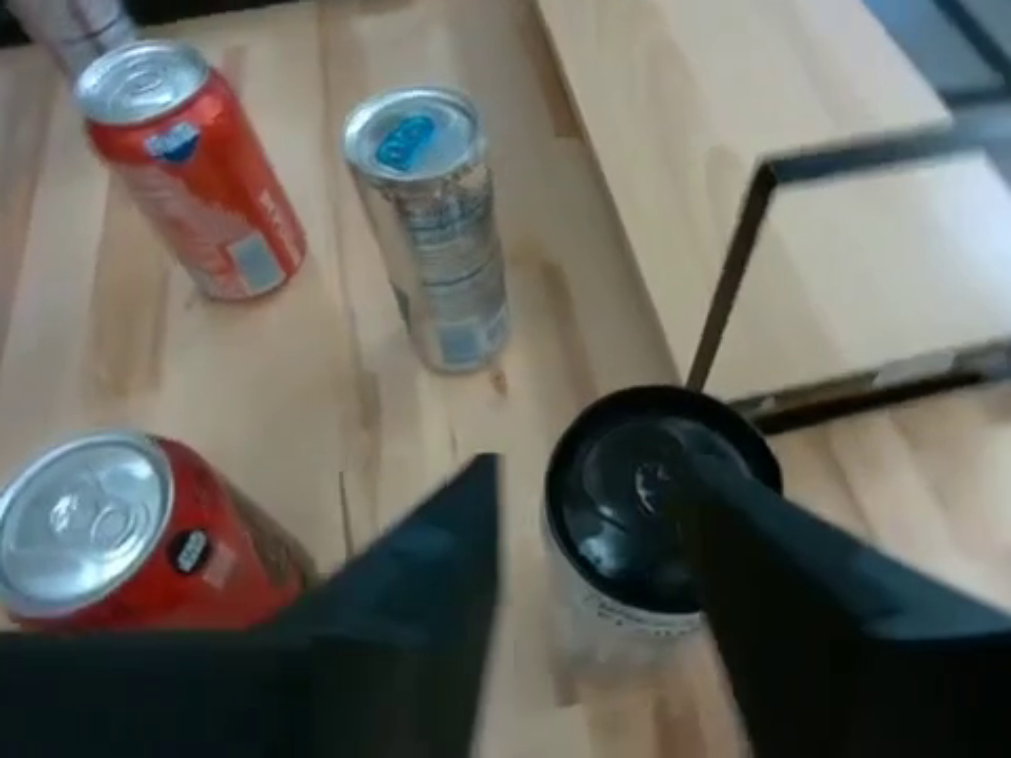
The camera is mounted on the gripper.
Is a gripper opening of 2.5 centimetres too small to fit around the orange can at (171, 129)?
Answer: yep
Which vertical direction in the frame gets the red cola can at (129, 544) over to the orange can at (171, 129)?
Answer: up
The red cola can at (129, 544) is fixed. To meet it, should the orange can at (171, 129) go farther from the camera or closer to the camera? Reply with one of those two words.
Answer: closer
